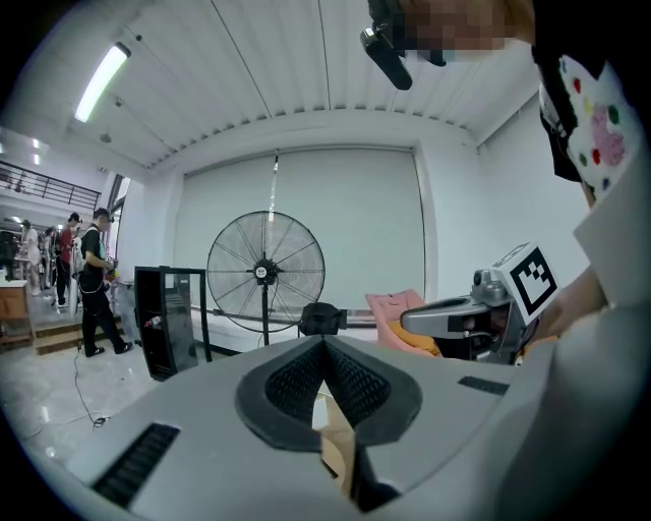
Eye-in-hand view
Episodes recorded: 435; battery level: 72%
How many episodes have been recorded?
435 episodes
What's the range from the camera to the fan at (265,272)? A rough figure will do.
approximately 37 inches
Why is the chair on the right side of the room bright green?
The chair on the right is pink, not green.
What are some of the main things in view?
Fan, pink chair, black cabinet, people, gripper, ceiling light
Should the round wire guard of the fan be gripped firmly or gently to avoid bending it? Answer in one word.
Gently
